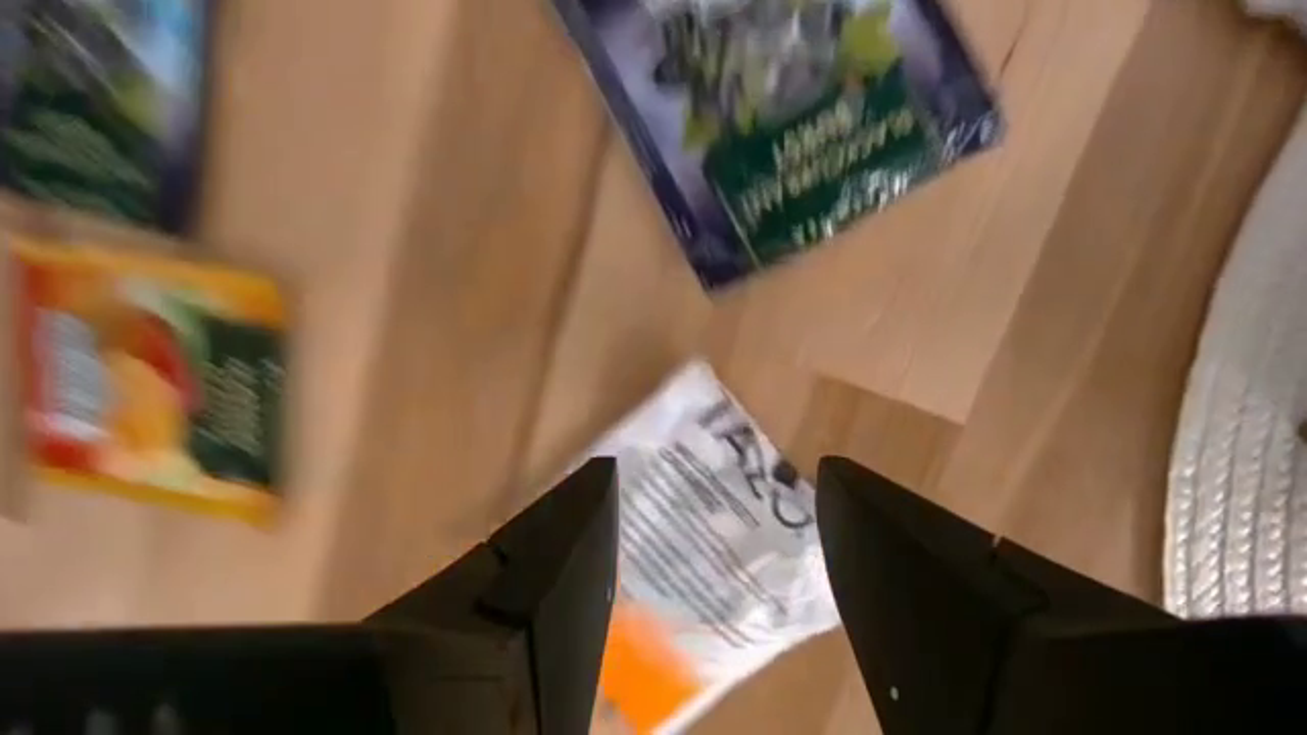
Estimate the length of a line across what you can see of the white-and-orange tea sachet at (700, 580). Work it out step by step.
Real span ≈ 6.6 cm
Edge pixels: (603, 437), (760, 669)
Span in the image = √((760 - 603)² + (669 - 437)²) = 280 px
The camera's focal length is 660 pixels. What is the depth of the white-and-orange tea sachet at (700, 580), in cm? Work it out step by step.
Depth = focal length · real span / span in the image = 660 · 6.6 / 280 = 15.6 cm
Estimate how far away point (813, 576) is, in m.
0.150
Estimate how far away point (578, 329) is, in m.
0.148
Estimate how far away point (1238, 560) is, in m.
0.131
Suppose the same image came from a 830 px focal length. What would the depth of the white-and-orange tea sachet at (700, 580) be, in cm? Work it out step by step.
Depth = focal length · real span / span in the image = 830 · 6.6 / 280 = 19.6 cm
